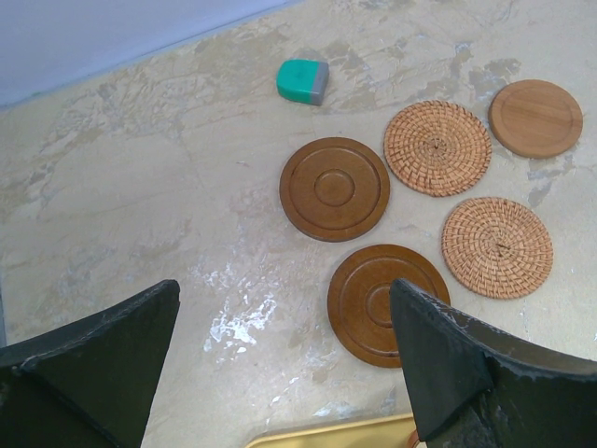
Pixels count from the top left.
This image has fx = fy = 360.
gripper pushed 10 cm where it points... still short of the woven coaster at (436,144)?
yes
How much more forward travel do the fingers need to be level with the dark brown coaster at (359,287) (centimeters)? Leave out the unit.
10.2
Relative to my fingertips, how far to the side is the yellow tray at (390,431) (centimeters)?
right 8.1
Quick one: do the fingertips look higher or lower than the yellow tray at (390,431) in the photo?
higher
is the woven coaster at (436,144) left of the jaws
no
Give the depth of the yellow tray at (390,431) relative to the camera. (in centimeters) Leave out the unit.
30.1
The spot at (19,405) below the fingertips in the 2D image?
yes
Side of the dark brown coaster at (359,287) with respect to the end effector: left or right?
right
